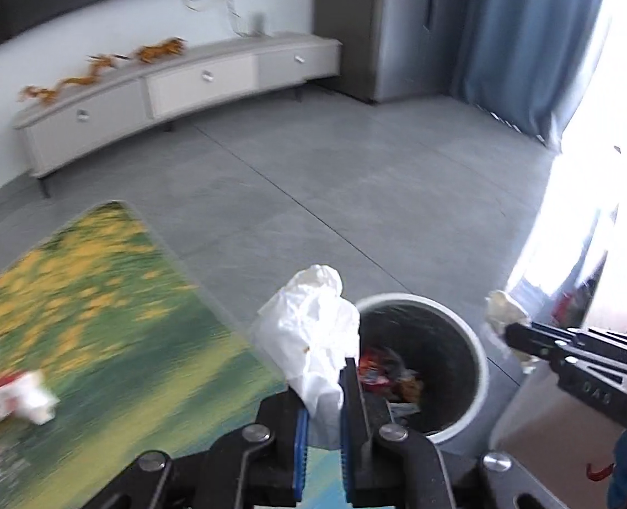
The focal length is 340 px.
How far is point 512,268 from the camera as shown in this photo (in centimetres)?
97.9

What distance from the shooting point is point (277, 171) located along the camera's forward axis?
1.31 meters

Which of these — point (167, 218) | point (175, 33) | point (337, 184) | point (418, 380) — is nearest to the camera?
point (418, 380)

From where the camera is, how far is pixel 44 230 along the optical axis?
3.476 ft

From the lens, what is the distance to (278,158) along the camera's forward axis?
138.8 cm

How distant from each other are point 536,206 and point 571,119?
3.383 ft

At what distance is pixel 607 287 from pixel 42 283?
28.92 inches

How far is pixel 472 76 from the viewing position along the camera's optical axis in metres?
2.01

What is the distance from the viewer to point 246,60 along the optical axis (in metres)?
1.55

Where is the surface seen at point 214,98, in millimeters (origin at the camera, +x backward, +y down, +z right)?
(-1576, -815, -512)

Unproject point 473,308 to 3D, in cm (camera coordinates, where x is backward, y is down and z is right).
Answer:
(-85.6, 14.5, 44.4)

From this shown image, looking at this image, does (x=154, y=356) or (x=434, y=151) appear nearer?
(x=154, y=356)

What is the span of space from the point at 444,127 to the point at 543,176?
63.3 centimetres

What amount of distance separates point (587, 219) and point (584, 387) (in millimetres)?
1647

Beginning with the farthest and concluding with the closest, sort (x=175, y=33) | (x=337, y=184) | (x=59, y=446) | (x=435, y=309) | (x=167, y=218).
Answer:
(x=175, y=33) → (x=337, y=184) → (x=167, y=218) → (x=435, y=309) → (x=59, y=446)

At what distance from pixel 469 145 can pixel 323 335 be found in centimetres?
183.4

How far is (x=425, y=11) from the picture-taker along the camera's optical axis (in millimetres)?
1604

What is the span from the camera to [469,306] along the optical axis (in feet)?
2.83

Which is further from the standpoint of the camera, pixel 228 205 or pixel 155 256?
pixel 228 205

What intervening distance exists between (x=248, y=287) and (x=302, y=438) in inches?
32.58

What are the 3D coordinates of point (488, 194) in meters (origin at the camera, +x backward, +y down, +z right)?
(-1.282, -0.266, 0.733)

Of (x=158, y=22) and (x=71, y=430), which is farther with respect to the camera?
(x=158, y=22)

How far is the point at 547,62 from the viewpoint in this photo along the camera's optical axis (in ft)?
4.90
